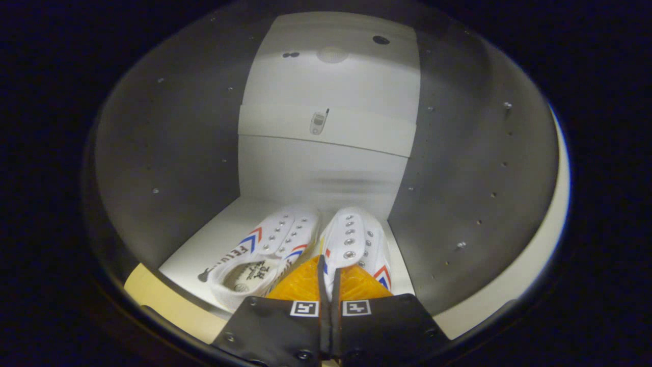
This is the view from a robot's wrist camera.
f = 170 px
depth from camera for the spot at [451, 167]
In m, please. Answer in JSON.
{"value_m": 0.146}

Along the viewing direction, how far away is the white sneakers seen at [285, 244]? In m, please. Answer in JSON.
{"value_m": 0.190}

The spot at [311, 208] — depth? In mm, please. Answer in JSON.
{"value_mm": 315}

